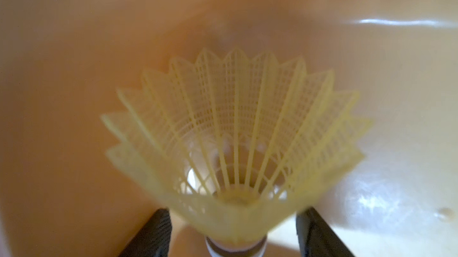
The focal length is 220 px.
tool tip to the neon yellow-green shuttlecock, distance please
No need to be exact. Don't use digits.

three centimetres

